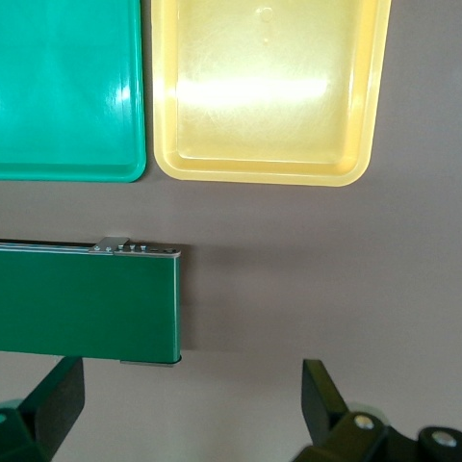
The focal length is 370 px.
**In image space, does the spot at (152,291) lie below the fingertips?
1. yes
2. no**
2.

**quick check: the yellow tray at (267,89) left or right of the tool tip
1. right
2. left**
1.

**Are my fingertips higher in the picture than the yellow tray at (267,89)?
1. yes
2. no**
2.

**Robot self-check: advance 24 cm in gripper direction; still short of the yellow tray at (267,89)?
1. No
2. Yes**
2.

